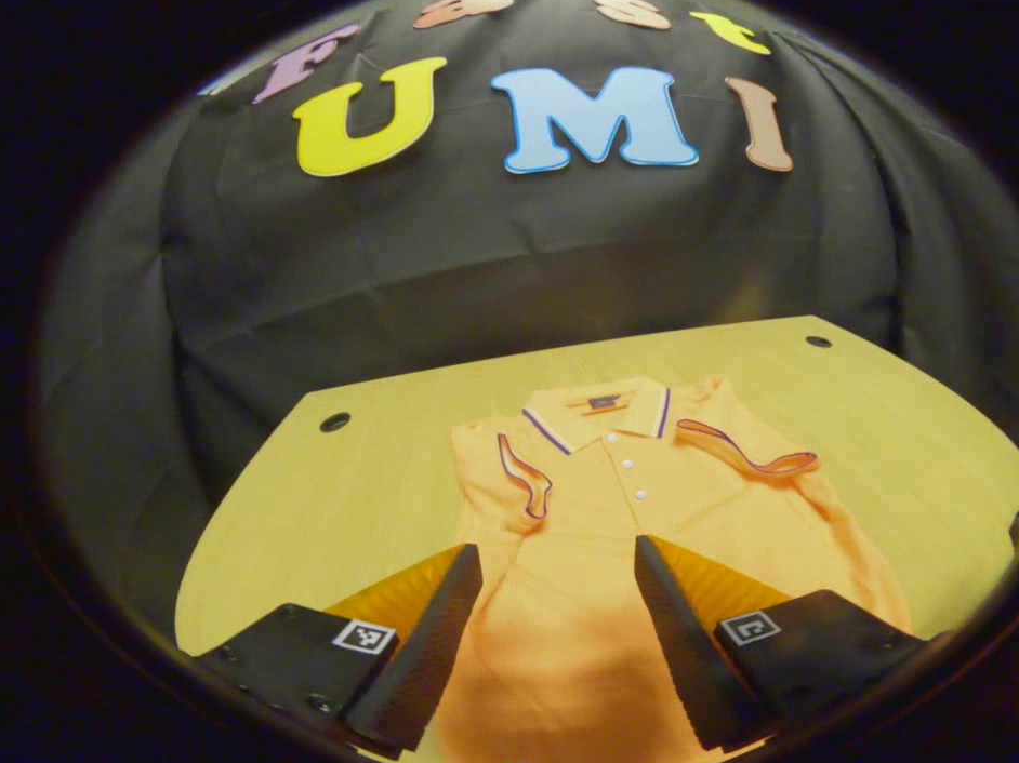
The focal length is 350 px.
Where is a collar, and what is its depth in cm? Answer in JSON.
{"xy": [573, 429], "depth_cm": 37.7}
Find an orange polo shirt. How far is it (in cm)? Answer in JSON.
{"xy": [625, 459], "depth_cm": 32.4}
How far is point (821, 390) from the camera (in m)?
0.377
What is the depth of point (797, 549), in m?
0.187
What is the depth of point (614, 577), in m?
0.209
